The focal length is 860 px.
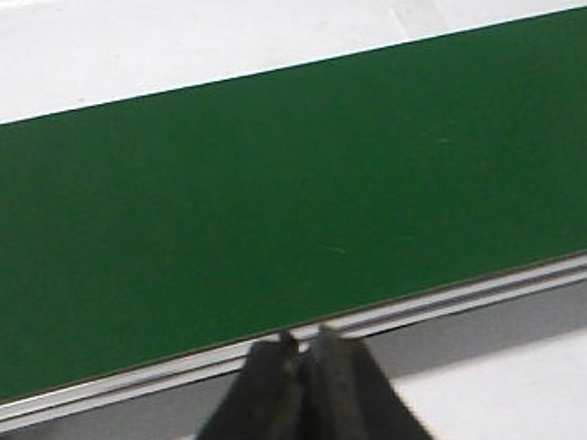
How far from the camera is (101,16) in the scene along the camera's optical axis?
0.570 meters

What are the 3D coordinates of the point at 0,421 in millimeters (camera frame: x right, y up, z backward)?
(-113, -78, -340)

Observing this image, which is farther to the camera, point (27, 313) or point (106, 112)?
point (106, 112)

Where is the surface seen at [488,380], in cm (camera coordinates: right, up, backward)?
(9.2, -7.6, -40.9)

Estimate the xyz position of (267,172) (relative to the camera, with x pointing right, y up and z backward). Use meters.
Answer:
(-0.012, 0.022, -0.400)

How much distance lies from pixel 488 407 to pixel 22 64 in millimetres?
348

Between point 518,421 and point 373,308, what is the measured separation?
0.097 m

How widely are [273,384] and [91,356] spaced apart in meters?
0.254

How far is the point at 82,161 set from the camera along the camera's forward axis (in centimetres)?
40.5

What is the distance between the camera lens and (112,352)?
1.129 ft

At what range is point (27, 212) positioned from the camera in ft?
1.272

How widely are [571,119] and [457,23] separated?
0.170 m

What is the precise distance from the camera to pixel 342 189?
15.45 inches

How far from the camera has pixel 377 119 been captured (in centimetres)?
42.0

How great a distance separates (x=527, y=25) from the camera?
1.504ft

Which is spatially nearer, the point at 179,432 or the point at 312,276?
the point at 312,276

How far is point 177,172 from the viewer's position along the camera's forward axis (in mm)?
401

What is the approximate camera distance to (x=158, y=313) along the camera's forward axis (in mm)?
355

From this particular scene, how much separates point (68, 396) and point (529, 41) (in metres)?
0.288

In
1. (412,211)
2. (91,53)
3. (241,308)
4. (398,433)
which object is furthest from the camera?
(91,53)

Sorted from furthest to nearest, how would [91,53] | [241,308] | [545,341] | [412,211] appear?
[91,53]
[545,341]
[412,211]
[241,308]

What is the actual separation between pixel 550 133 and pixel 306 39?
19.9 centimetres
